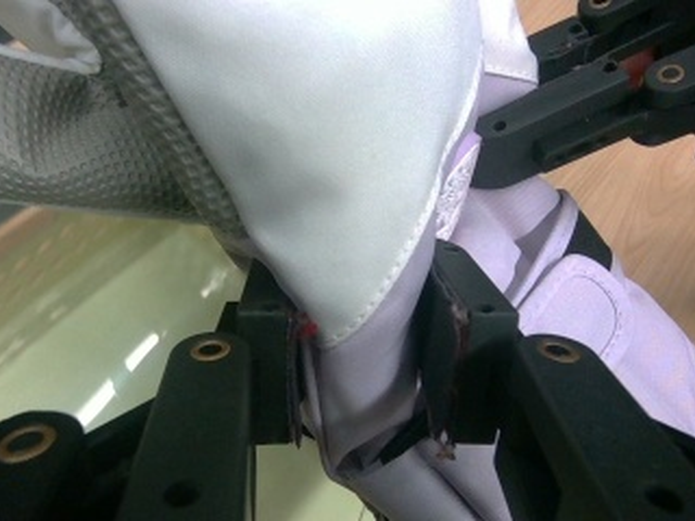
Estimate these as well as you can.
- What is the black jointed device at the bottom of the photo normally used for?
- Gripping and holding objects
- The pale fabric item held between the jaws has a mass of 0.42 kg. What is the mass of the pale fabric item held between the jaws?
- 0.42 kg
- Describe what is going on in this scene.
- A black gripper has its two jaws around a bunched piece of pale white and lavender fabric. A second black jointed device is at the upper right, also by the fabric. Grey textured material is at the upper left, with a shiny pale green surface below it and a wood-grain surface on the right.
- What's the distance to the spot at pixel (580, 200) from the camera position? Roughly is fine. Use a full sentence.
- From the lens, the spot at pixel (580, 200) is about 38 cm away.
- How far is the point at (363, 346) to the spot at pixel (355, 176)? Roughly is fine. Use a full sentence.
- Measured point to point, the point at (363, 346) and the spot at pixel (355, 176) are 3 cm apart.
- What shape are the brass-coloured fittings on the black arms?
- Round, like rings
